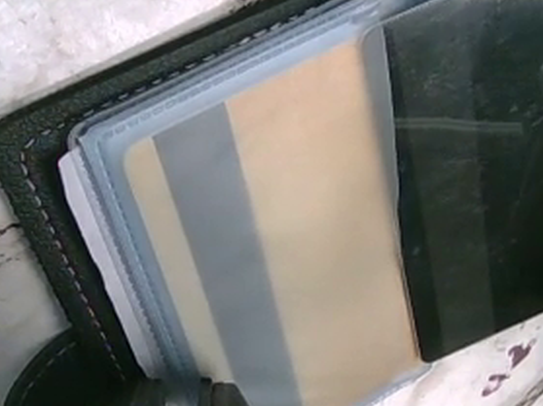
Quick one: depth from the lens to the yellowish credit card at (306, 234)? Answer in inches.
5.7 in
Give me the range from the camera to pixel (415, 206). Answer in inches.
6.1 in
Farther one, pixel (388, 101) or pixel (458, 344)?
Pixel (458, 344)
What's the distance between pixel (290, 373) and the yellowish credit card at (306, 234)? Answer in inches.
1.3 in
